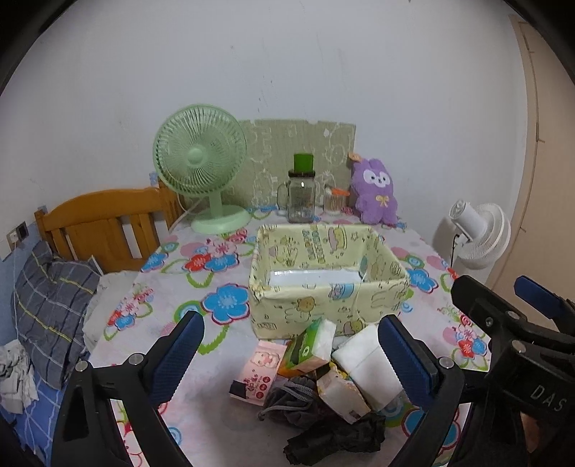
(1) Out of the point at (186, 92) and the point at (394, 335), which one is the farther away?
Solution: The point at (186, 92).
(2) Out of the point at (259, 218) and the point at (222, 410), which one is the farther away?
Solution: The point at (259, 218).
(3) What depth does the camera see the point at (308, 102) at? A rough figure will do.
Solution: About 55 cm.
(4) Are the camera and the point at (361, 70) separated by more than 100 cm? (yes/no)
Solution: No.
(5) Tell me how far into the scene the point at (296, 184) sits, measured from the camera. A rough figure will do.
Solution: About 55 cm.
